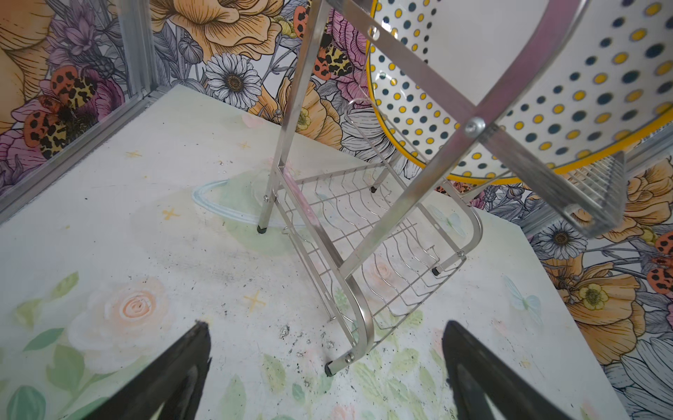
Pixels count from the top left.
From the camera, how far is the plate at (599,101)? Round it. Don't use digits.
Fourteen centimetres
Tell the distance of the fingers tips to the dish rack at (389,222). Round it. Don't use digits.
Eleven centimetres
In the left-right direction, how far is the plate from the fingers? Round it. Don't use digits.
Right sixteen centimetres
